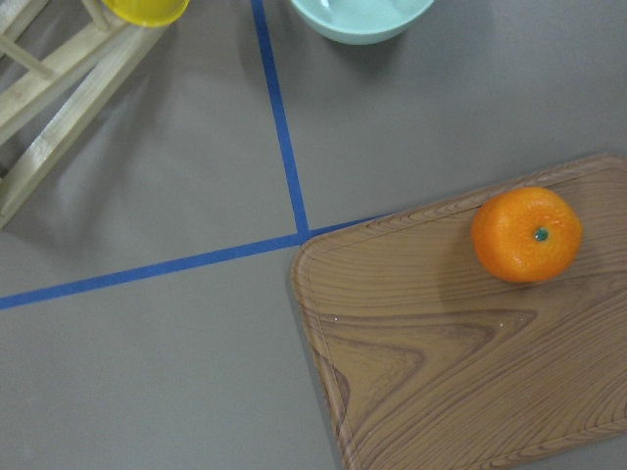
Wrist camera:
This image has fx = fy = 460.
Operator: What's the depth of the spot at pixel (566, 353) in this frame?
Robot: 35.6 cm
Operator: The spot at pixel (422, 278) — depth?
Robot: 36.2 cm
Operator: From where this photo was taken, how far away is the spot at pixel (321, 167)?
Robot: 38.4 cm
